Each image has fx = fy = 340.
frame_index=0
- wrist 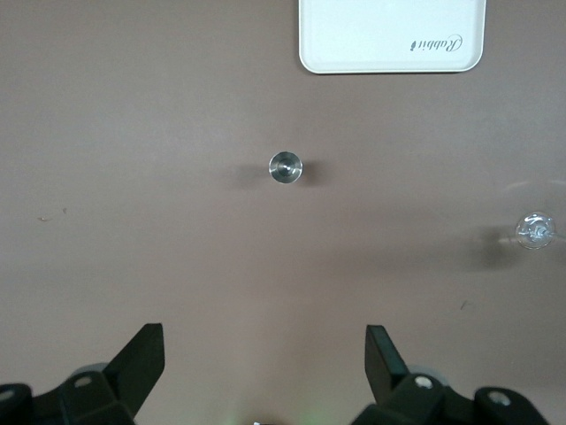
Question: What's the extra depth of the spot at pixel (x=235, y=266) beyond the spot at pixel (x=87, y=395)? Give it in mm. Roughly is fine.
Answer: 541 mm.

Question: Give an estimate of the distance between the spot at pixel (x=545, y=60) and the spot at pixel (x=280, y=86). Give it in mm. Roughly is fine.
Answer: 452 mm.

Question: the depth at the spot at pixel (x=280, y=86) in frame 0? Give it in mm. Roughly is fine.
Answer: 593 mm.

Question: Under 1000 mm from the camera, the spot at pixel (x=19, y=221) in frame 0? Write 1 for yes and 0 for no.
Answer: 1

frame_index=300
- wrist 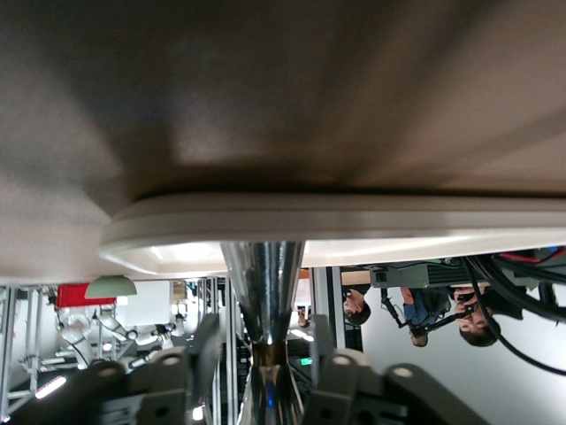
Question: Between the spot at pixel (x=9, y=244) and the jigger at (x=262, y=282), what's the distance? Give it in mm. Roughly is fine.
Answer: 156 mm.

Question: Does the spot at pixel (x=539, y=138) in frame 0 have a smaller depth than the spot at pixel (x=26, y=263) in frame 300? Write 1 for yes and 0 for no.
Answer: 0

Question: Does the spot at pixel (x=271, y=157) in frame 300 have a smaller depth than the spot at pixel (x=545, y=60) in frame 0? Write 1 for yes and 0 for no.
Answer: 1

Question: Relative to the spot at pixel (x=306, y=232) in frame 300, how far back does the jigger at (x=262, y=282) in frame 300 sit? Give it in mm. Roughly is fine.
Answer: 34 mm.

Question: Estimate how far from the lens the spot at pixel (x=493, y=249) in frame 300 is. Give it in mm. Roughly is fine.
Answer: 221 mm.

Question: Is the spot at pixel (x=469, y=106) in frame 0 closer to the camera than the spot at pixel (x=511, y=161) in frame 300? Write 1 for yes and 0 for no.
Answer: 0

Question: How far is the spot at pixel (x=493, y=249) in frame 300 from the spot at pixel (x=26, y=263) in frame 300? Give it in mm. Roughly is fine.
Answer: 399 mm.

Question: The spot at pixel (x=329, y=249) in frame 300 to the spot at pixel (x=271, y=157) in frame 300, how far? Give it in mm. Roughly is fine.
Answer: 266 mm.

